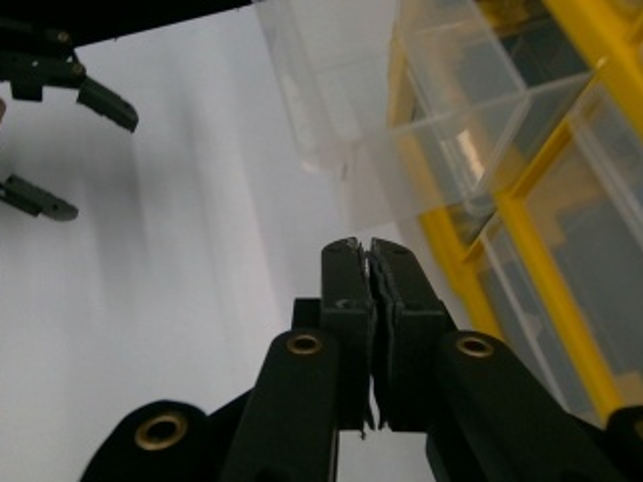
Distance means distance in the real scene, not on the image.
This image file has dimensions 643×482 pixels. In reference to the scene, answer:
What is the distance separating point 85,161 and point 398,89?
11.08 inches

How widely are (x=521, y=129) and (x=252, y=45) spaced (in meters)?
0.341

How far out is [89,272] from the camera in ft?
1.140

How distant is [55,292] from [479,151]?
0.329 m

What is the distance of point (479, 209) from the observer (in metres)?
0.242

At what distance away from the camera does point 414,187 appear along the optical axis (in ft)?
0.620

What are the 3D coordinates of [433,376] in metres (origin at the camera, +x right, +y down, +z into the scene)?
(0.019, 0.023, 0.076)

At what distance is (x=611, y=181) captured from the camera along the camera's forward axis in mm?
143

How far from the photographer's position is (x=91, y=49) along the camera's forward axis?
439mm

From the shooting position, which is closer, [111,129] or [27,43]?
[27,43]

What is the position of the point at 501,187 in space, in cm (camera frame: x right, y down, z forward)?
(8.8, -2.6, 21.5)

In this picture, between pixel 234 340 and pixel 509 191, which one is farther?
pixel 234 340

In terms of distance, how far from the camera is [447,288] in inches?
12.85

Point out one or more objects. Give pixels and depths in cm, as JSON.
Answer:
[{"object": "pulled-out drawer", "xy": [336, 91], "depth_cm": 40.6}]

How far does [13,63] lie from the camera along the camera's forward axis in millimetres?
267

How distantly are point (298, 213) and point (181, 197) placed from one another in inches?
4.00

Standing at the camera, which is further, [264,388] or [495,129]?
[495,129]

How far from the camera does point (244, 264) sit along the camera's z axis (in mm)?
344
